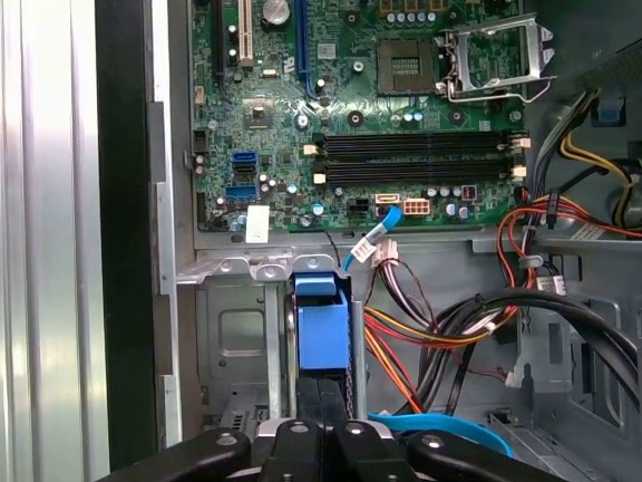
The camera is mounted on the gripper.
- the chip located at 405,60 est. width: 0.040 m
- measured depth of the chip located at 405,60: 0.322 m
